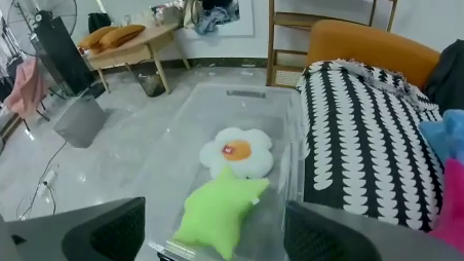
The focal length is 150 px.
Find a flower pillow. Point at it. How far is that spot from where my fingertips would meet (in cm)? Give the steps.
Where the fingertips would meet: pixel (206, 200), depth ≈ 10.7 cm
Flower pillow: pixel (237, 152), depth ≈ 71.4 cm
Ahead = object depth - fingertip depth = 71.4 - 10.7 = 60.7 cm
Right of the fingertips ≈ 10.8 cm
Down from the fingertips ≈ 6.5 cm
Distance = √(ahead² + right² + down²) = √(60.7² + 10.8² + 6.5²) = 62.0 cm
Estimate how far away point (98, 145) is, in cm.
100.0
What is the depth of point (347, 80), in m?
0.39
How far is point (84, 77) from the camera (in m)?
1.73
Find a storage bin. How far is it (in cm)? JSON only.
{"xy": [185, 146], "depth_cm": 64.7}
